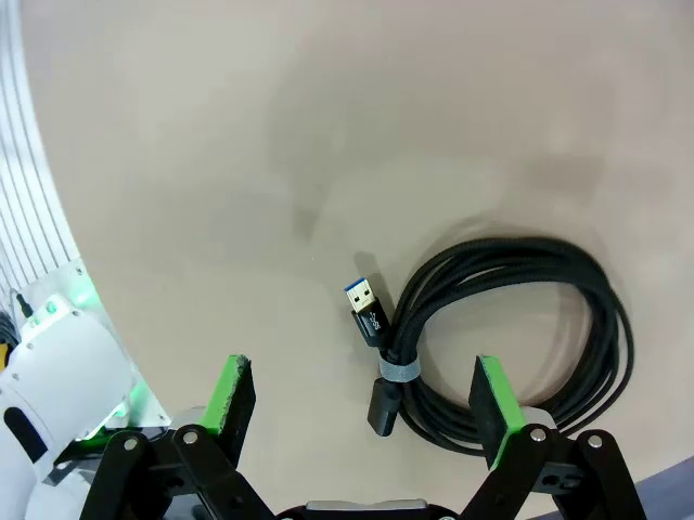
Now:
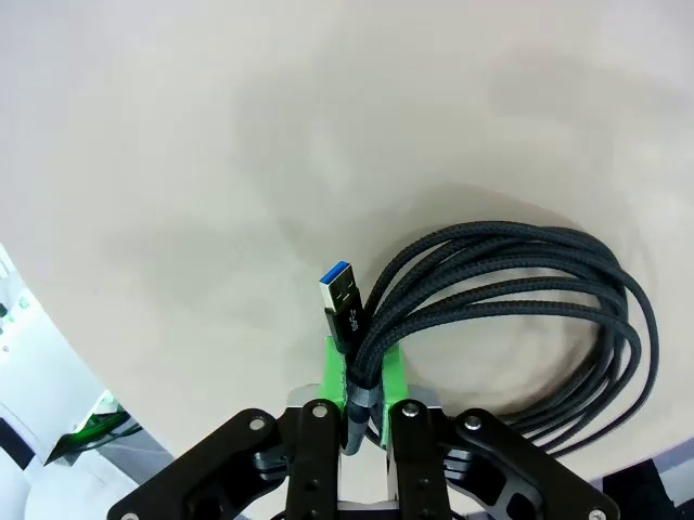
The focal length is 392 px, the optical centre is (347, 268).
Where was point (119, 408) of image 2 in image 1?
[130, 423]
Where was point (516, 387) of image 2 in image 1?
[521, 385]
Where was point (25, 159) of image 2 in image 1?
[115, 158]
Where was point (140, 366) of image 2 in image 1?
[188, 358]
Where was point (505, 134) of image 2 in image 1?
[516, 172]
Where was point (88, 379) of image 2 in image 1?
[106, 389]
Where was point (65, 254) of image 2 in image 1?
[138, 247]
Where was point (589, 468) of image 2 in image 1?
hidden
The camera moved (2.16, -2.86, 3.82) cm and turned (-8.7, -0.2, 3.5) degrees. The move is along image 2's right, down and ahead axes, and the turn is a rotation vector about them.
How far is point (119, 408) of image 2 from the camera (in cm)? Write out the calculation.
In image 1: (130, 423)
Lens distortion: too large to triangulate
Estimated depth ~ 44.2 cm
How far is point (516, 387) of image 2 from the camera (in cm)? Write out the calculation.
In image 1: (521, 385)
Lens distortion: too large to triangulate
Estimated depth ~ 17.5 cm
